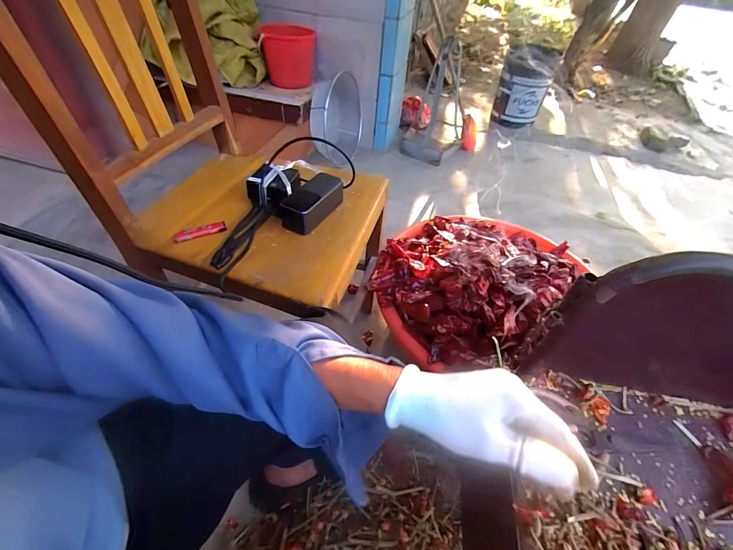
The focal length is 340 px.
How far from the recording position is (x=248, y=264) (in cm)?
53.2

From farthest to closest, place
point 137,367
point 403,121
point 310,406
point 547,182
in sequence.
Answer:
1. point 403,121
2. point 547,182
3. point 310,406
4. point 137,367

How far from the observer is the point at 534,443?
23.9cm

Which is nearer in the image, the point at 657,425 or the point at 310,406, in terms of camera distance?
the point at 310,406

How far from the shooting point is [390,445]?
74.7cm

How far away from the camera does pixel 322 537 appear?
0.60 m

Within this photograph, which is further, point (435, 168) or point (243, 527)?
point (435, 168)

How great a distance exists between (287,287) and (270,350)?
0.21m

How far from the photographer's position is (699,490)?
0.36 meters

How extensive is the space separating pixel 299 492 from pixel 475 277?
0.54 meters

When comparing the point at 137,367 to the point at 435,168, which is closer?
the point at 137,367

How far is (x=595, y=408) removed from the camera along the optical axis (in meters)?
0.41

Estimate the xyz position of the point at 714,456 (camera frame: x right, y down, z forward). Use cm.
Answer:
(38.9, 20.3, 37.8)

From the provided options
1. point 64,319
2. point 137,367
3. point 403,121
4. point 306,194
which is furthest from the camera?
point 403,121

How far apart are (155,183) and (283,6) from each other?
96.8cm

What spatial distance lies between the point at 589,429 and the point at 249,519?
62.2 cm

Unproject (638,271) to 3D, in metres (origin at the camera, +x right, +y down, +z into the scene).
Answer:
(0.236, -0.003, 0.293)

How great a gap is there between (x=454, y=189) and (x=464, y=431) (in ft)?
4.75

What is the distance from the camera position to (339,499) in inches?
25.21

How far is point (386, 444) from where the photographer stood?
29.43 inches

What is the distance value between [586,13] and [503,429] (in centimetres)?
282.3

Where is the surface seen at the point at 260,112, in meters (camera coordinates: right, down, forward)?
(-0.445, -0.679, 1.417)

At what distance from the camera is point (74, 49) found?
0.47m
